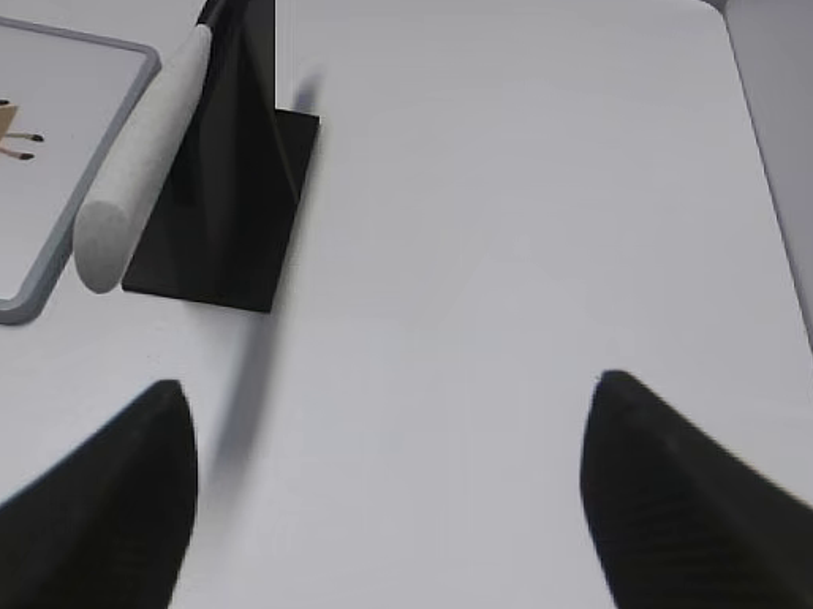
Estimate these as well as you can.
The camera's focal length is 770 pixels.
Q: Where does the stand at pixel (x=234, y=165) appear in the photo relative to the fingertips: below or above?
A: above
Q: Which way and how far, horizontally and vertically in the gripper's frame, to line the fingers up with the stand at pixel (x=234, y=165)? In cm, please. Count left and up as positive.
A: [7.8, -4.1]
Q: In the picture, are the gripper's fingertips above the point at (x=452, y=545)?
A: yes
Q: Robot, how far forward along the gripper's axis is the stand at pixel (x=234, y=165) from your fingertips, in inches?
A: 11.5
